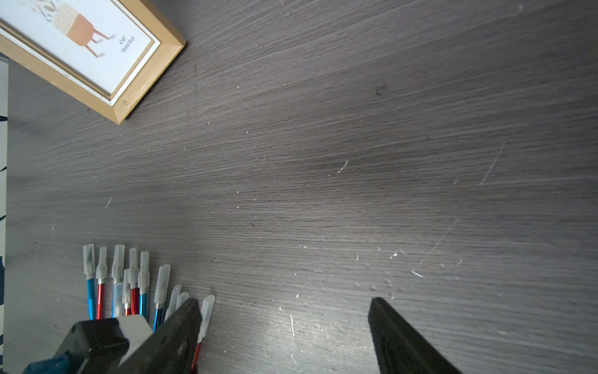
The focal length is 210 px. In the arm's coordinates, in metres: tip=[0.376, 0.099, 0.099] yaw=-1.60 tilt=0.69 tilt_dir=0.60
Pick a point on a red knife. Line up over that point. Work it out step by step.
Red knife: pixel (196, 351)
Where the gripper would land: (336, 263)
Error right in the image ≈ -0.022 m
Error up in the image ≈ -0.006 m
Image right, in the arm's axes = (cos(yaw), sin(yaw)) = (cos(-1.60), sin(-1.60)) = (-0.029, -1.000)
Image up, in the arm's axes = (-sin(yaw), cos(yaw)) = (1.000, -0.029)
Move = error right · image right + error up · image up = -0.022 · (-0.029, -1.000) + (-0.006) · (1.000, -0.029) = (-0.005, 0.022) m
Goal = tip + move = (0.376, 0.099) + (-0.005, 0.022) = (0.371, 0.121) m
Length of the move = √((-0.005)² + 0.022²) = 0.023 m
Lined up before the move (within 0.02 m)? 0.023 ≥ 0.02, so no
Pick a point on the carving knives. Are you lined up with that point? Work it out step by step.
Carving knives: pixel (127, 292)
Where the gripper would land: (336, 263)
Error right in the image ≈ -0.262 m
Error up in the image ≈ -0.060 m
Image right, in the arm's axes = (cos(yaw), sin(yaw)) = (cos(-1.60), sin(-1.60)) = (-0.029, -1.000)
Image up, in the arm's axes = (-sin(yaw), cos(yaw)) = (1.000, -0.029)
Move = error right · image right + error up · image up = -0.262 · (-0.029, -1.000) + (-0.060) · (1.000, -0.029) = (-0.052, 0.264) m
Goal = tip + move = (0.376, 0.099) + (-0.052, 0.264) = (0.324, 0.363) m
Length of the move = √((-0.052)² + 0.264²) = 0.269 m
Lined up (within 0.02 m)? 0.269 ≥ 0.02, so no
